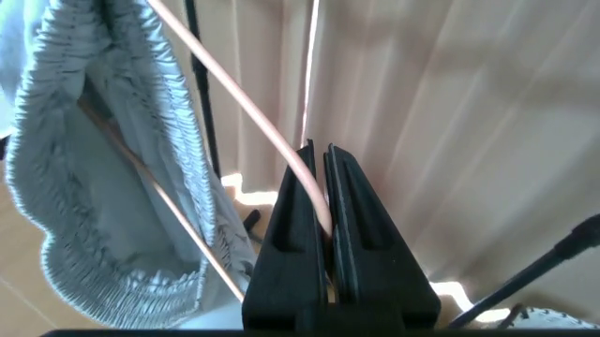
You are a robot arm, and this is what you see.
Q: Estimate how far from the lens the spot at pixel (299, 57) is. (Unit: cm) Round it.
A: 79 centimetres
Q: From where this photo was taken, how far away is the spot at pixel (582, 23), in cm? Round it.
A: 50 centimetres
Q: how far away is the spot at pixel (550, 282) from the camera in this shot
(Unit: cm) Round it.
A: 85 centimetres
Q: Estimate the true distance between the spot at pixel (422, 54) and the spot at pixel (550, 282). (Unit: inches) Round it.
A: 29 inches
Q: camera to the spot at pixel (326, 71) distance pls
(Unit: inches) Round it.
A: 31 inches
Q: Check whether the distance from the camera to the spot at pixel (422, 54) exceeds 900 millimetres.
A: no
